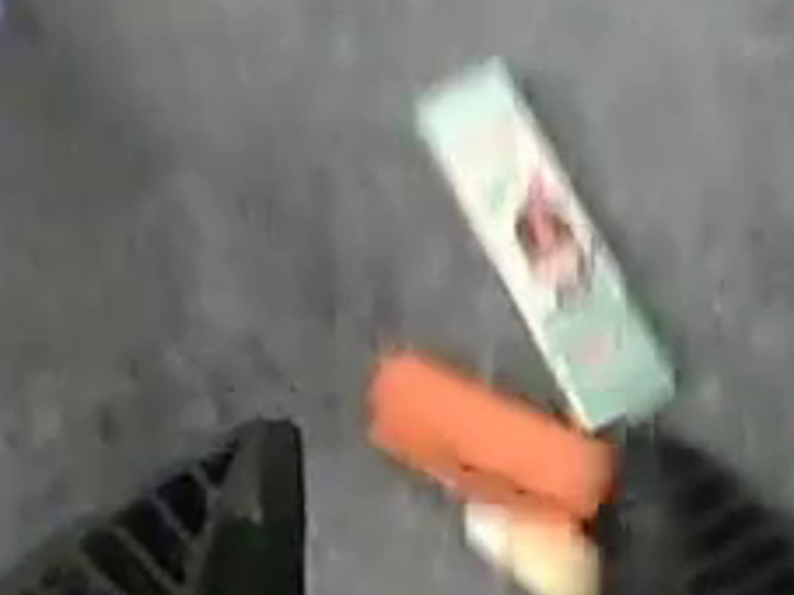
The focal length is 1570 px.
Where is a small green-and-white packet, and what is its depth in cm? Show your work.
Pixel: (543, 246)
Edges: (497, 274), (592, 222)
Apparent size = √((592 − 497)² + (274 − 222)²) = 108 px
True size ≈ 1.7 cm
Distance from the camera = focal length × true size ÷ apparent size = 1570 × 1.7 ÷ 108 = 24.7 cm
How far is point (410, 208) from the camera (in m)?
0.263
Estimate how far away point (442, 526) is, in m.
0.252
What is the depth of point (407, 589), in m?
0.249
